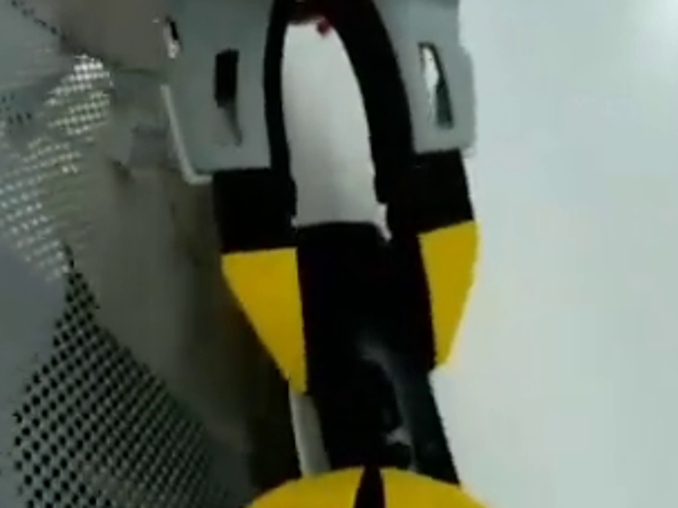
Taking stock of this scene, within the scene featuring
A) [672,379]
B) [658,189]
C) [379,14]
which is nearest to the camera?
[379,14]

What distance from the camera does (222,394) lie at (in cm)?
15.2

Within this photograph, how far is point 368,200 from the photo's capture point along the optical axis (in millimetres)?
195

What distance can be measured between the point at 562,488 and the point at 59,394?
17.1cm

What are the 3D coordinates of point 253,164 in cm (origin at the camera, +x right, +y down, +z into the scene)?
(-2.2, -2.3, 11.8)

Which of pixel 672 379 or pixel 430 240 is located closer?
pixel 430 240

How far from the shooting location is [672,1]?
364 millimetres

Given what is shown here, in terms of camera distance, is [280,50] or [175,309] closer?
[280,50]

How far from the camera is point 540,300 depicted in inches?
6.82

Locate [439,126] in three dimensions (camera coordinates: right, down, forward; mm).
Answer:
(28, -36, 128)

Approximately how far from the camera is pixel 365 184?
0.652 feet

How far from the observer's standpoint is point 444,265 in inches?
5.19

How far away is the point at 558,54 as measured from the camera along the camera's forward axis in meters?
0.267

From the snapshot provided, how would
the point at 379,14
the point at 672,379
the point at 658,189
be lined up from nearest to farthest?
1. the point at 379,14
2. the point at 672,379
3. the point at 658,189

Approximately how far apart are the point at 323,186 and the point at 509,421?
11.8cm

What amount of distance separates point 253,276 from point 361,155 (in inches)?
4.08

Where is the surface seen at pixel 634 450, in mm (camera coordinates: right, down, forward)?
(108, 75, 140)

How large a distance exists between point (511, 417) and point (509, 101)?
16.7 centimetres

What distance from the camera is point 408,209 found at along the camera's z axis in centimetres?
13.0

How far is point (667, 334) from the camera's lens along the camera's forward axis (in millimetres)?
165

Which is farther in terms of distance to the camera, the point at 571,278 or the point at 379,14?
the point at 571,278

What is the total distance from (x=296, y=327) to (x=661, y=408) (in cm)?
14.5

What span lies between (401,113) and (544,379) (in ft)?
0.350
